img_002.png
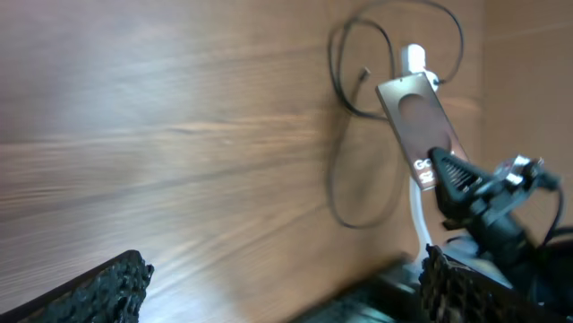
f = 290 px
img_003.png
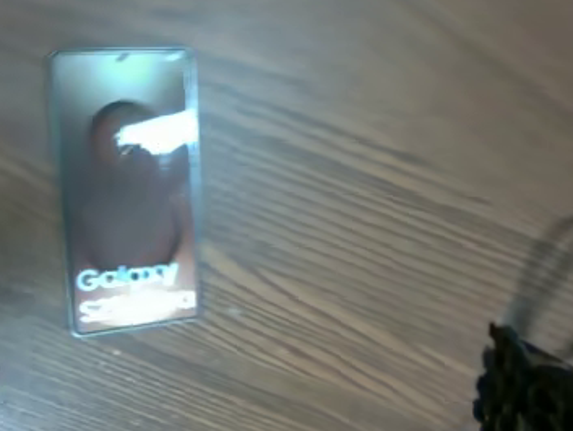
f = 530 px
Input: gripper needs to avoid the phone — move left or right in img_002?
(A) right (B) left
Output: B
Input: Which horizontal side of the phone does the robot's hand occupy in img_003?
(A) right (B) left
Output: A
